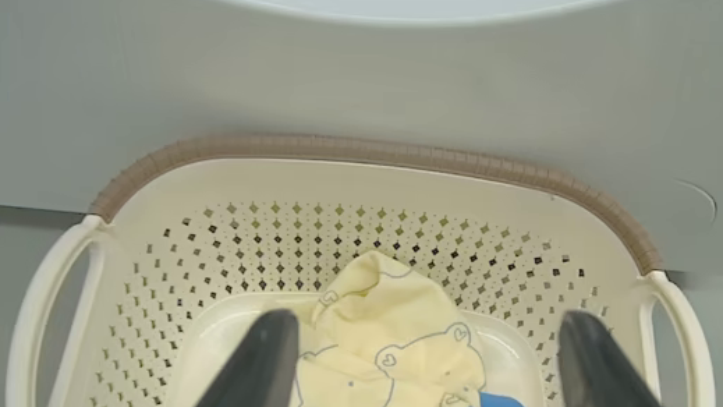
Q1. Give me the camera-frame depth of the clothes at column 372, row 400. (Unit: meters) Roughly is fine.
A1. 0.39 meters

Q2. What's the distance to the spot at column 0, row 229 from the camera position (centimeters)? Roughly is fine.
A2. 48 centimeters

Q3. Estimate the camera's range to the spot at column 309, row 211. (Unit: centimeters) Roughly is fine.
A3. 40 centimeters

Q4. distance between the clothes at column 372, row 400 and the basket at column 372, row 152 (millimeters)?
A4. 143 millimeters

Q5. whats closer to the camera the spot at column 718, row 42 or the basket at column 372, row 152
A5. The spot at column 718, row 42

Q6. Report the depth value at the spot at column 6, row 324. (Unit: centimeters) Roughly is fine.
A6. 45 centimeters

